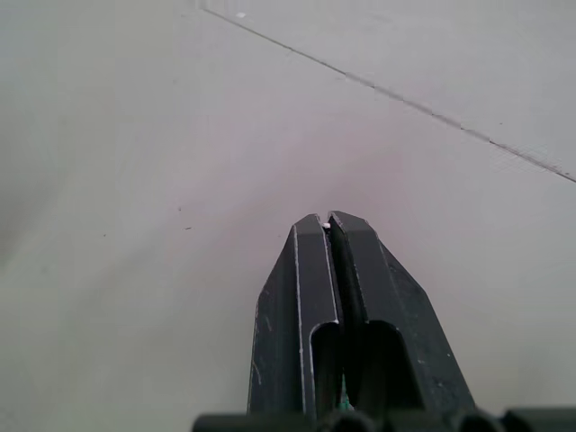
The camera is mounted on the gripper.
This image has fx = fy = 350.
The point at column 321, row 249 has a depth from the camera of 7.3 centimeters.
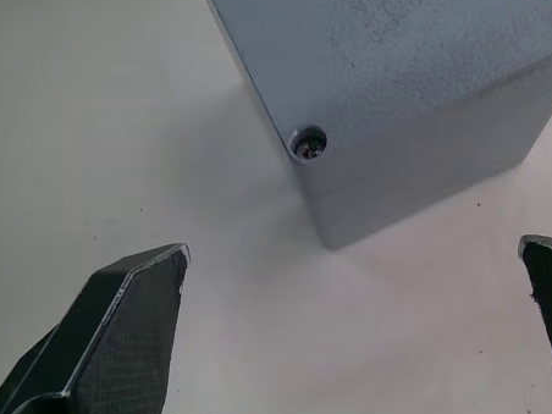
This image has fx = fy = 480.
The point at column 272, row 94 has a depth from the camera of 10.7 centimeters.
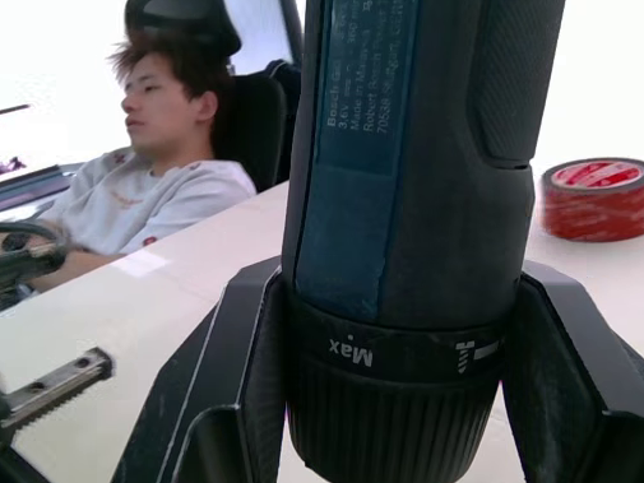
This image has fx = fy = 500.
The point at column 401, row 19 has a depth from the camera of 6.1 centimeters.
